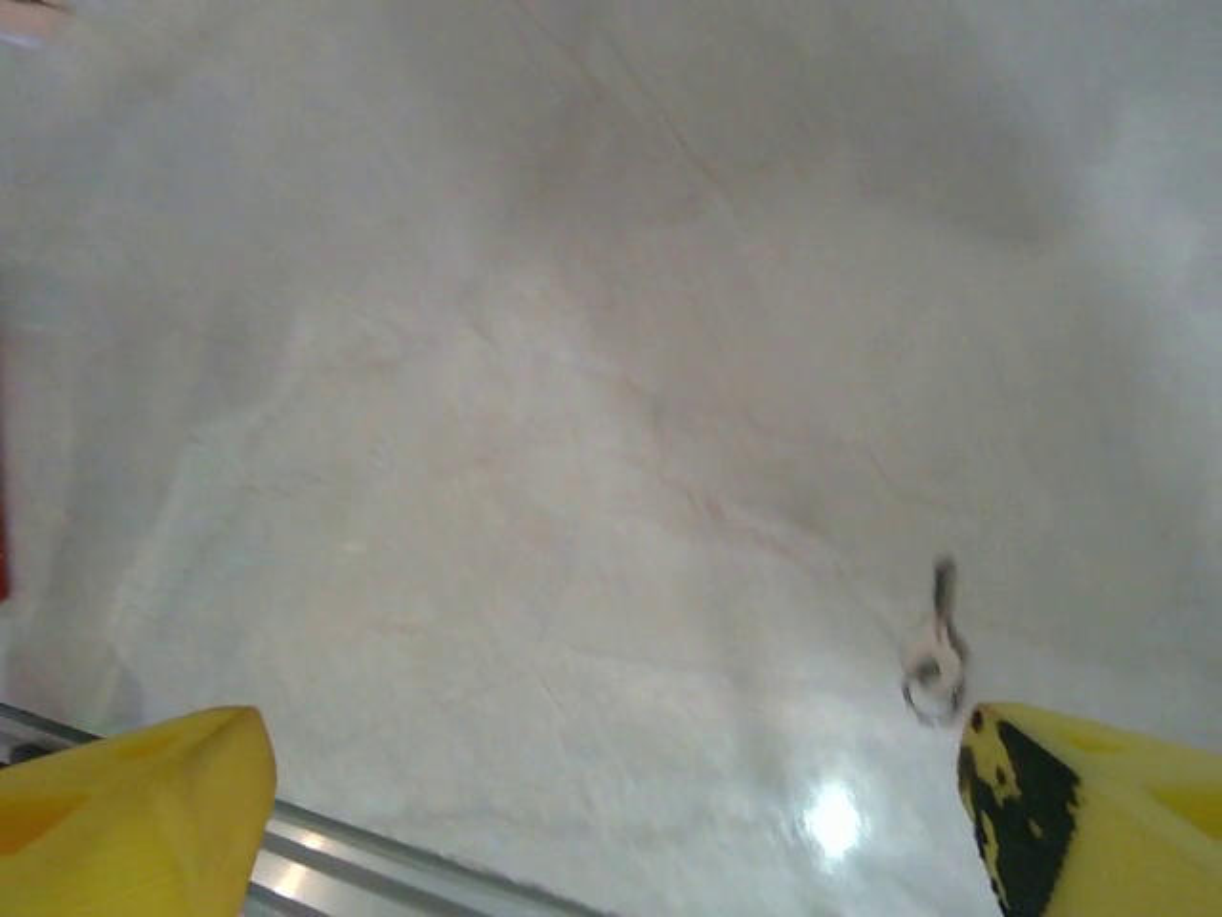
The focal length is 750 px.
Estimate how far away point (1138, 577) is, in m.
0.17
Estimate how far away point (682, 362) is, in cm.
23.2
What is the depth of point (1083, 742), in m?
0.08
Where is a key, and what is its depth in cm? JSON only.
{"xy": [936, 654], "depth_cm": 20.0}
